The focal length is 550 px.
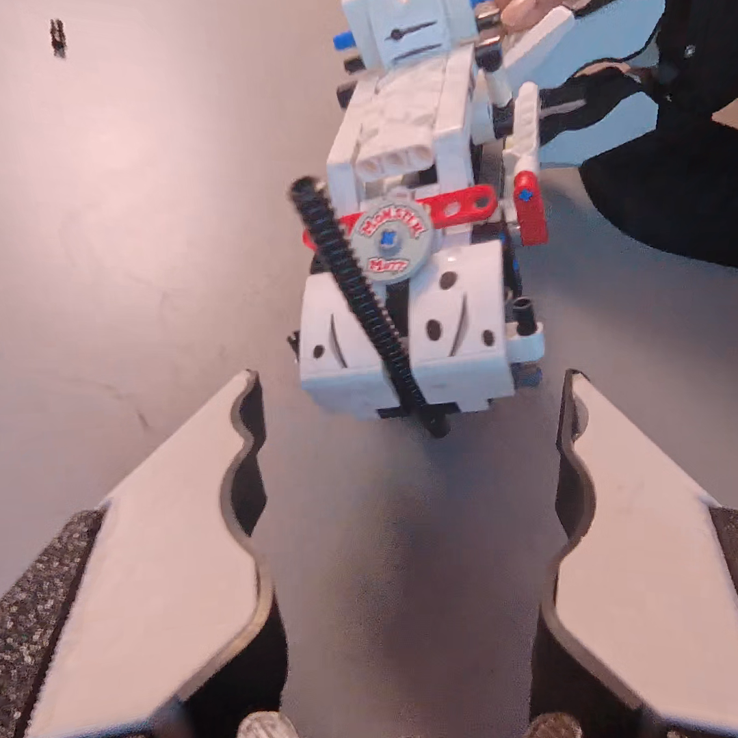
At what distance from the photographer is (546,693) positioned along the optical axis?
0.072 meters

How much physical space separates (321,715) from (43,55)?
0.975 feet

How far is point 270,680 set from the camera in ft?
0.227

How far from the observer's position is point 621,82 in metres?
0.270

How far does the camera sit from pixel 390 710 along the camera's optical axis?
156 mm

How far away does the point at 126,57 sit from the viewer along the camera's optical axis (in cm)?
29.3

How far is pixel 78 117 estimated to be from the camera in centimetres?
26.4

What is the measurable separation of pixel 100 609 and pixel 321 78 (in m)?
0.314

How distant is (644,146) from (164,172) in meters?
0.236

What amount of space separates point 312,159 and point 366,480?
0.555 ft

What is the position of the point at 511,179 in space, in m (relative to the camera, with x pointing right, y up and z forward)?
(0.046, 0.058, 0.179)

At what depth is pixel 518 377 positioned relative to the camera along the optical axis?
0.146m

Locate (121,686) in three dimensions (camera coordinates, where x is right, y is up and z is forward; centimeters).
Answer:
(-2.8, -3.7, 6.3)

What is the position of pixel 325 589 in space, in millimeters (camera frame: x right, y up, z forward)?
(-13, -73, 173)

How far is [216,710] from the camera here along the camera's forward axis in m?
0.062

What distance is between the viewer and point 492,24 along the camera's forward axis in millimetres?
202
